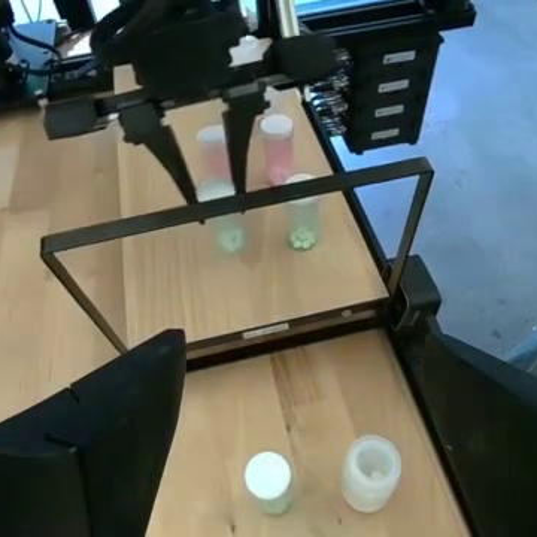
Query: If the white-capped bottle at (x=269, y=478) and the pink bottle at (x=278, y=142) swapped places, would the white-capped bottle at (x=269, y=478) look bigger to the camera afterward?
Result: No.
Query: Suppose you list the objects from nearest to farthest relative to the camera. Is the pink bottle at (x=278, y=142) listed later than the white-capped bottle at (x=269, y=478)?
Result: Yes.
